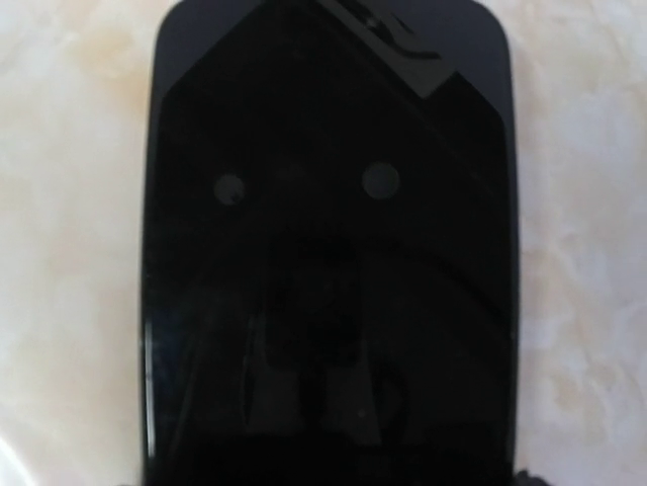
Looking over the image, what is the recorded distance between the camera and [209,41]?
9.2 cm

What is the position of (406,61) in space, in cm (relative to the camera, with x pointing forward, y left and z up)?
(9.4, -1.7, 3.5)

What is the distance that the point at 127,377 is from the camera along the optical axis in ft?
0.32

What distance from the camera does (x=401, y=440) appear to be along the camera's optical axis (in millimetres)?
89

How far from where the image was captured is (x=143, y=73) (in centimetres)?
10.1

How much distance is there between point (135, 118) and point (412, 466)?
86 millimetres

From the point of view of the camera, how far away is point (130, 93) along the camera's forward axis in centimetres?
10.0

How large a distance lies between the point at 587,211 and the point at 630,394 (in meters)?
0.05

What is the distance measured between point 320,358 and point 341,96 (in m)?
0.05

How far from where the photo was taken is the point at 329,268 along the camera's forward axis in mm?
90

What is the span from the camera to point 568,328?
0.370 ft

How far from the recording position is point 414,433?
0.09m

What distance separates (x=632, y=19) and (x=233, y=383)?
13.9 centimetres

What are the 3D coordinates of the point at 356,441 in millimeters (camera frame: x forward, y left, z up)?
(89, -7, -35)

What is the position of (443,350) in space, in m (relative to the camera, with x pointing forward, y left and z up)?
(0.091, -0.023, -0.019)

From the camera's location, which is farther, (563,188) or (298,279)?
(563,188)

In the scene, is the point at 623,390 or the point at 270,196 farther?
the point at 623,390

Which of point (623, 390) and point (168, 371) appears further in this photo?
point (623, 390)

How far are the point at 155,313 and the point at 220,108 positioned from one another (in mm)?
39

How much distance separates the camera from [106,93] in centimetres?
9.9

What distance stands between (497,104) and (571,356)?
2.41 inches
